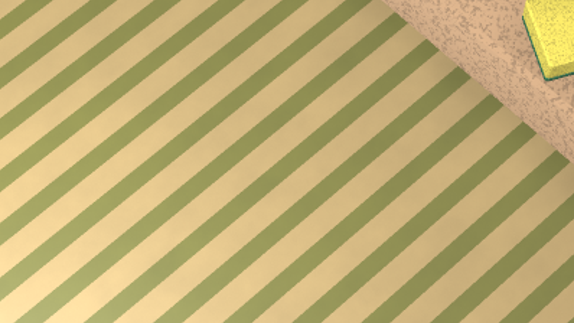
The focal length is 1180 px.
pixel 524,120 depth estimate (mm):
988
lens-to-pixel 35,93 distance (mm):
1034
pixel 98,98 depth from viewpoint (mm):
1028
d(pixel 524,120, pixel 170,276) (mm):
322
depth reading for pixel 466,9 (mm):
1027
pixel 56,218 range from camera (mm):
994
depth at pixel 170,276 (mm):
969
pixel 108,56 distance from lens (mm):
1040
